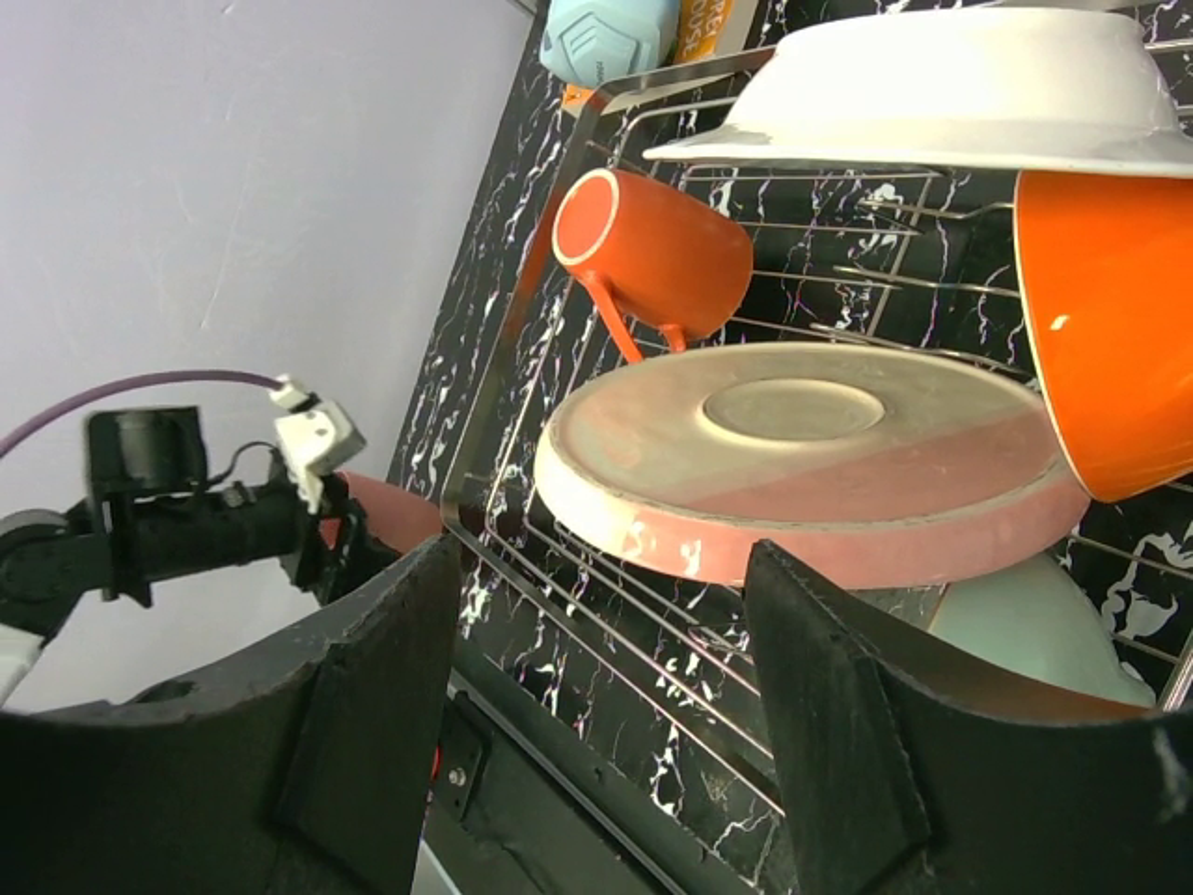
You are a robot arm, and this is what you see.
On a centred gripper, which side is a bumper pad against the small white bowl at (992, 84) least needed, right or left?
left
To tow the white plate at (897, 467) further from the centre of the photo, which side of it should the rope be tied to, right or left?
right
